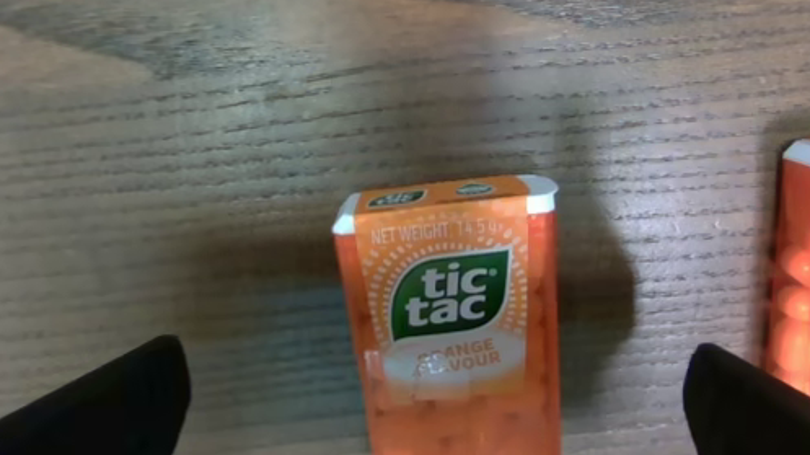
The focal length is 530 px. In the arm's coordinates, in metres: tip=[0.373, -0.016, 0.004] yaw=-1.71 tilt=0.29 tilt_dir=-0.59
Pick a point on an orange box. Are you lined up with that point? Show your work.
Orange box: at (453, 291)
Spot straight below the gripper: (426, 374)
Offset right in the image ~ 0.006 m
Offset up in the image ~ 0.016 m
Image right, in the arm's axes = (cos(yaw), sin(yaw)) = (cos(-1.71), sin(-1.71)) = (-0.139, -0.990)
Image up, in the arm's axes = (-sin(yaw), cos(yaw)) = (0.990, -0.139)
Move = offset right * image right + offset up * image up = 0.006 * (-0.139, -0.990) + 0.016 * (0.990, -0.139) = (0.015, -0.008) m
Target = tip + move = (0.373, -0.016) + (0.015, -0.008) = (0.388, -0.024) m
Length of the move = sqrt(0.015**2 + (-0.008)**2) = 0.017 m
Lined up (within 0.02 m)? 0.017 < 0.02, so yes
